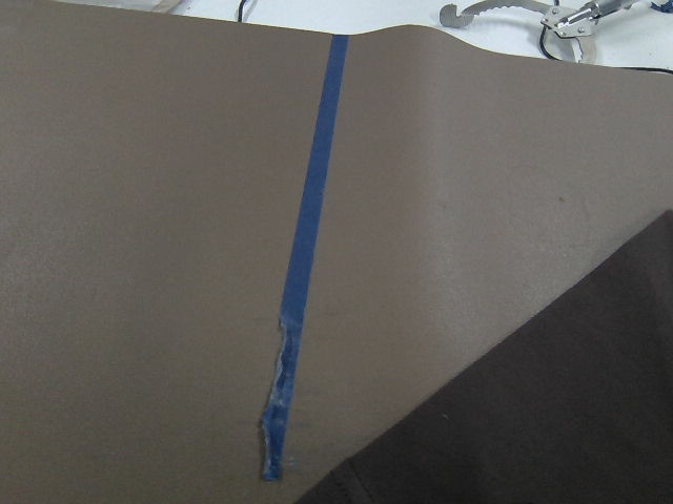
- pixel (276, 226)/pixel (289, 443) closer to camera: pixel (289, 443)
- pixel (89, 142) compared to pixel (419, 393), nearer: pixel (419, 393)
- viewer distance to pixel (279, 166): 24.4cm
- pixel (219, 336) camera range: 19.2cm
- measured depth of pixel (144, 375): 18.2cm
